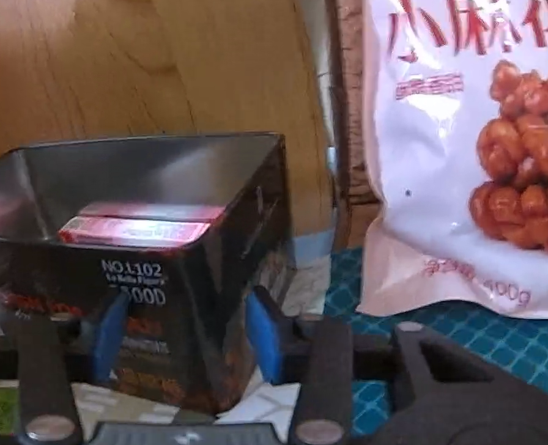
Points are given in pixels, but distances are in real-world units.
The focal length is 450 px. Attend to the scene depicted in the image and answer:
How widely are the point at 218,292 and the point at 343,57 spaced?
7.07 inches

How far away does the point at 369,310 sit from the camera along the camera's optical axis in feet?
0.724

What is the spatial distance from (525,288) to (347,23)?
179 millimetres

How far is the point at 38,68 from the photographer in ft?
0.989

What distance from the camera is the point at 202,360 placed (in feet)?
0.531

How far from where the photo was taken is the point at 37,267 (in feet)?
0.542

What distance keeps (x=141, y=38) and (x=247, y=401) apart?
0.770 feet

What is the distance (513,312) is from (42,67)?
0.344 m

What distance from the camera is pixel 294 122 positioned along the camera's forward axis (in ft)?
1.025

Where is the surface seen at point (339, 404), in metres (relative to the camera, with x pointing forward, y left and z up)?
(0.067, -0.011, -0.028)

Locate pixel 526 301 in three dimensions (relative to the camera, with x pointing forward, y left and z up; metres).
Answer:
(0.183, -0.116, -0.036)

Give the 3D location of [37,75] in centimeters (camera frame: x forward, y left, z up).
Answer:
(30.5, 18.0, 11.4)

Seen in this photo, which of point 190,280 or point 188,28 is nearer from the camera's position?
point 190,280

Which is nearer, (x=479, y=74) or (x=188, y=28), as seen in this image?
(x=479, y=74)

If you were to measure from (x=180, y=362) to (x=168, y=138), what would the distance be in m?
0.145

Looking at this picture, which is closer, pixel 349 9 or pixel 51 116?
pixel 349 9

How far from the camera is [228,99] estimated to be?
0.307 metres

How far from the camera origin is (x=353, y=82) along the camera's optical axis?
0.278 meters

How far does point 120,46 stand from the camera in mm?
285

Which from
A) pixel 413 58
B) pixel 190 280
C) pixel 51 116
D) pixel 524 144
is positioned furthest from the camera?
pixel 51 116

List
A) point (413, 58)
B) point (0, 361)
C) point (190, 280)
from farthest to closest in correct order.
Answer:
point (413, 58)
point (190, 280)
point (0, 361)

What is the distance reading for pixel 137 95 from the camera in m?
0.310

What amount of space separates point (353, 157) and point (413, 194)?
0.108 m
